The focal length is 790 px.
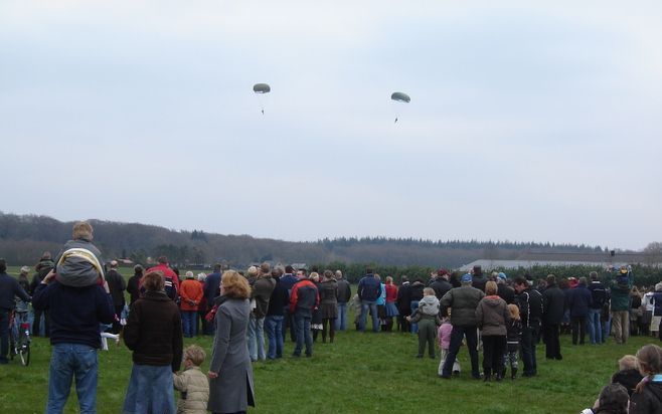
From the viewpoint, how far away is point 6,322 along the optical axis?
12547 millimetres

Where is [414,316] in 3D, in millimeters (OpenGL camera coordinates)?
(1668, -2193, -15859)

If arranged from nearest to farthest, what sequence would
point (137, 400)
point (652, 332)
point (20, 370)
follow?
1. point (137, 400)
2. point (20, 370)
3. point (652, 332)

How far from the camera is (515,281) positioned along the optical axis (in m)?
14.7

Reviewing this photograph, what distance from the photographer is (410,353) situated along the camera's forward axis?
16.9 m

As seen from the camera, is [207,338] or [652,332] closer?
[207,338]

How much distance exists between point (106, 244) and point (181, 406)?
2459 inches

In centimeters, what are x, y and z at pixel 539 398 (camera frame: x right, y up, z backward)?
(309, -284, -1168)

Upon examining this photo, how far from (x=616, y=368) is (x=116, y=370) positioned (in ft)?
30.3

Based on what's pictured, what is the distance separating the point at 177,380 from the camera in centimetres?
749

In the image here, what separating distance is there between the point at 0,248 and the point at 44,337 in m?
40.7

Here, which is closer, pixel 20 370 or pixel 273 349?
pixel 20 370

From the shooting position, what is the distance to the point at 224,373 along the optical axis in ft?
24.2

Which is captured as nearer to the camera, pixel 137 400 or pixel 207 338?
pixel 137 400

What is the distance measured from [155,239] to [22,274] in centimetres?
6137

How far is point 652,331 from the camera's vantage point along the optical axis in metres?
21.7

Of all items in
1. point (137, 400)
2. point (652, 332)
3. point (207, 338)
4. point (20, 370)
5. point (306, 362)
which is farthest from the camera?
point (652, 332)

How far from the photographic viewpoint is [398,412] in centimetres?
1016

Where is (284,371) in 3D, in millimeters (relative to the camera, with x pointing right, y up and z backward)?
(-789, -2774, -13312)

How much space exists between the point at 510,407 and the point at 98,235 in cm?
6328

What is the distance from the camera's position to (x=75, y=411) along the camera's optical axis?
9.32 meters

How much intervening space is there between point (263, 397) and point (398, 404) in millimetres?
1847

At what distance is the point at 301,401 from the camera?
10.6 meters
